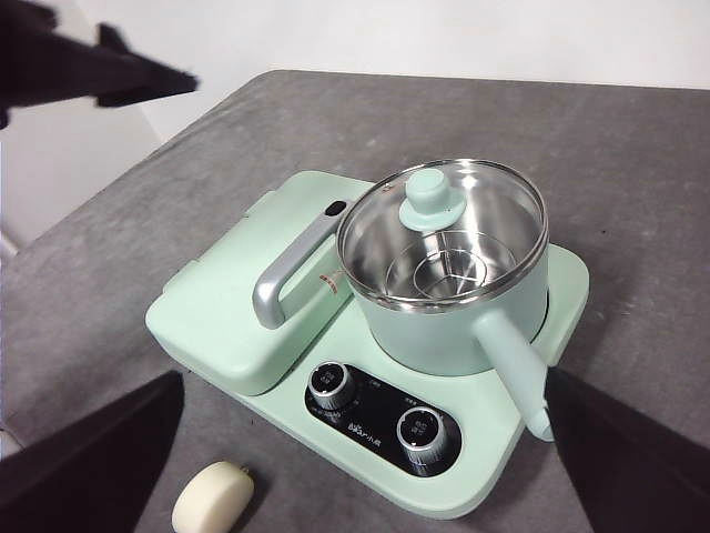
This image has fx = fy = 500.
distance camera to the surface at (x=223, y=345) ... 0.43 metres.
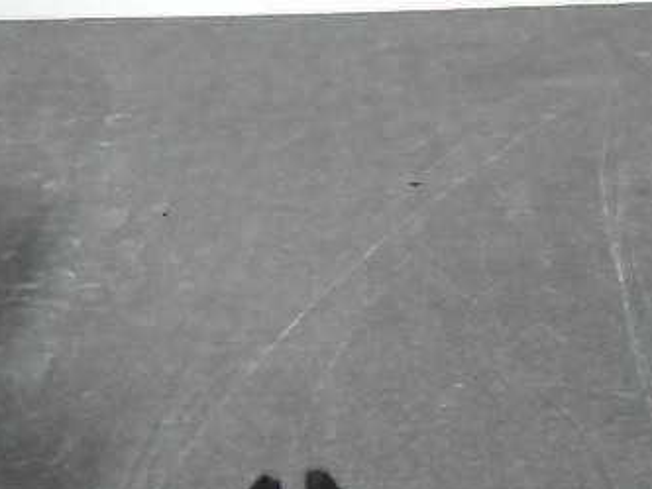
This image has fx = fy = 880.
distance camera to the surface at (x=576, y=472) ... 0.28 metres.
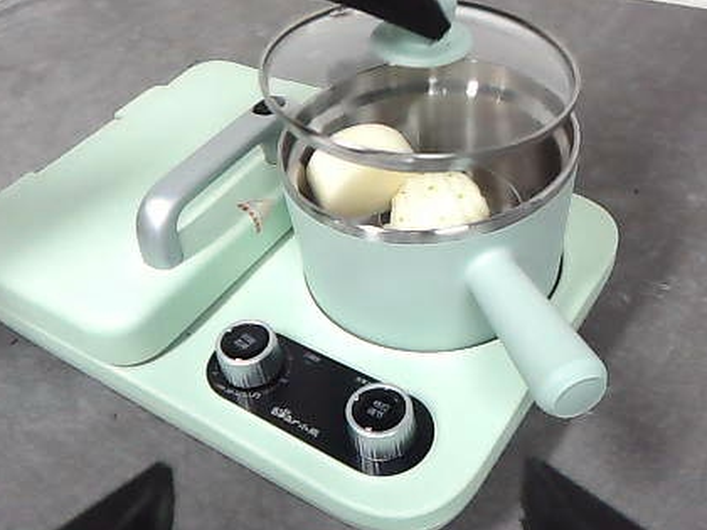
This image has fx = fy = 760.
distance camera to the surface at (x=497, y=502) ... 0.40 metres.
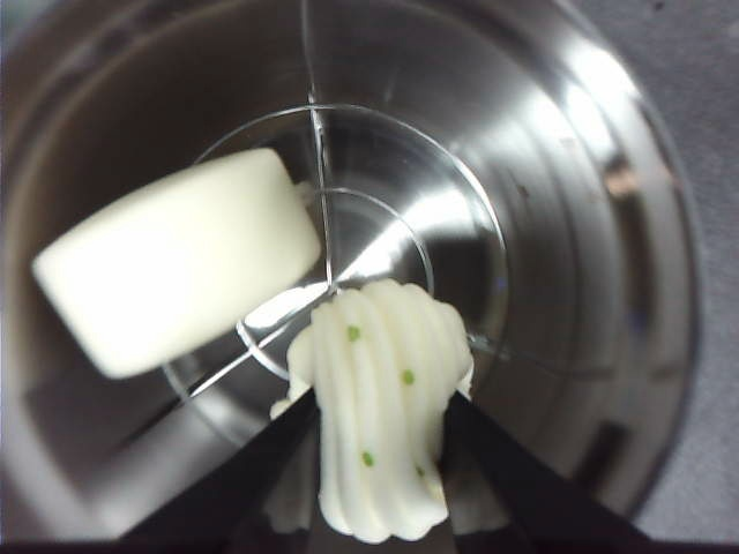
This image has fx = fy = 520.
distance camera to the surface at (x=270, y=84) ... 0.14 metres.
